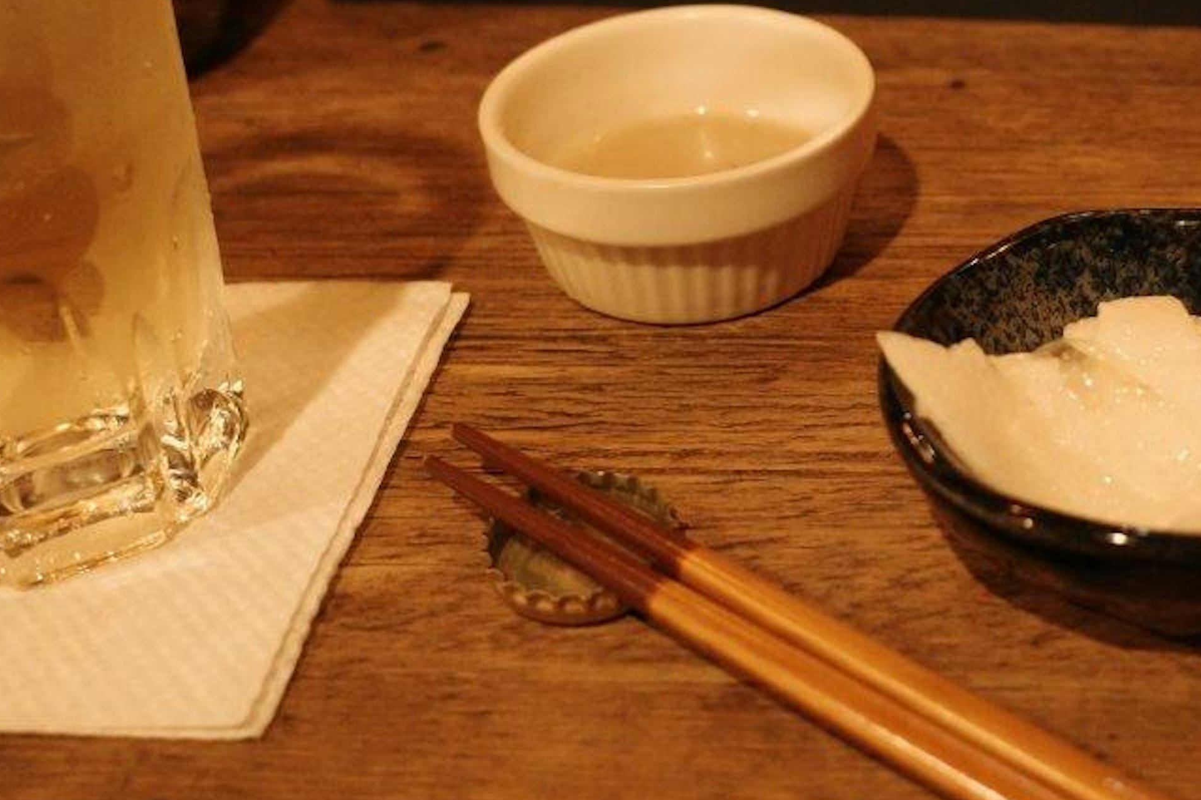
- Let me know the depth of the metal bottle cap at pixel (x=555, y=573). Give it in metres. Format: JSON
- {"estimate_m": 0.436}
- Along the viewing direction, how far away is the white ceramic ramekin at pixel (x=697, y=212)? Give it in metres. Format: JSON
- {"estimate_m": 0.478}
- Order pixel (x=1191, y=27) and pixel (x=73, y=564) by distance to the camera: which is closest? Format: JSON
- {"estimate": "pixel (x=73, y=564)"}
- From this vantage point, how far off is pixel (x=783, y=58)? Give it in metres. Format: JSON
- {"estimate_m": 0.535}
